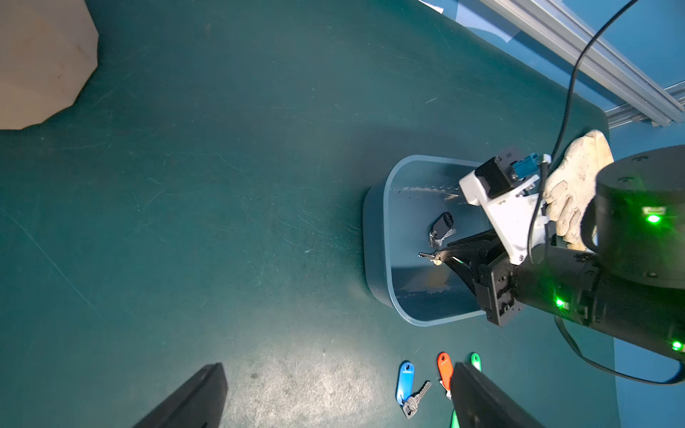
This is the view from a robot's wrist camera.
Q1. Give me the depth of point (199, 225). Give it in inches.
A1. 8.7 in

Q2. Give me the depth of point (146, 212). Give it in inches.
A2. 8.1 in

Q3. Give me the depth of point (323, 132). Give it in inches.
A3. 10.8 in

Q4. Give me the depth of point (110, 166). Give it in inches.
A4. 7.7 in

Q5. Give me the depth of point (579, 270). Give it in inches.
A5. 7.4 in

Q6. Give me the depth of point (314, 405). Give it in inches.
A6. 10.1 in

